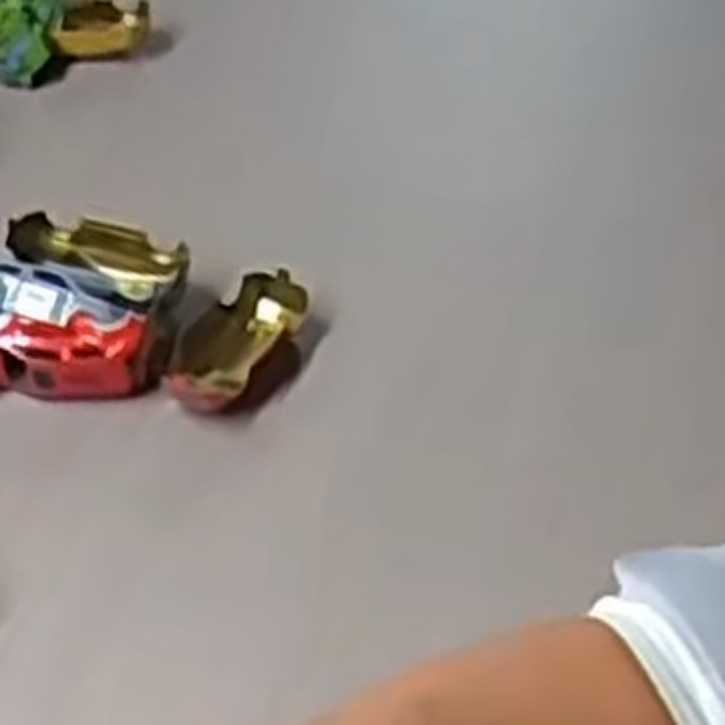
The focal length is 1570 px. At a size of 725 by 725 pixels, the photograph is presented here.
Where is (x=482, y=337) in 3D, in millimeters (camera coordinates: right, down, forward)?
(55, -12, 724)

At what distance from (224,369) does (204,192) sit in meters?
0.171

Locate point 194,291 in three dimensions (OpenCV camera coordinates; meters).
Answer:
(-0.061, -0.026, 0.569)

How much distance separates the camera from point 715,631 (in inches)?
13.85

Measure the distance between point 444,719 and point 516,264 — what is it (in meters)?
0.399

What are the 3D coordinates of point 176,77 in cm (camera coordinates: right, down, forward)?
(-8.2, -12.5, 68.8)

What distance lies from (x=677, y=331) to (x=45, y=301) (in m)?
0.322

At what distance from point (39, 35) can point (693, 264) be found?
0.305 m

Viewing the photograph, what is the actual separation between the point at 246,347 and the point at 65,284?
6.6 centimetres

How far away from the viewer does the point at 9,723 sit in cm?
46.0

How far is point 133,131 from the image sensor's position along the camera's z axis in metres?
0.685

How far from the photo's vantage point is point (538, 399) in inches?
29.32

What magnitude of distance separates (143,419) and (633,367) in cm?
29.5

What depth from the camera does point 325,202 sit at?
691 millimetres

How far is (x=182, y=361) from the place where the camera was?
0.541m

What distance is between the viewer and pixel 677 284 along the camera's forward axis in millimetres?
715

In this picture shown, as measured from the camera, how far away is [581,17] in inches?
28.71

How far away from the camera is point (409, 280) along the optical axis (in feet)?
2.316
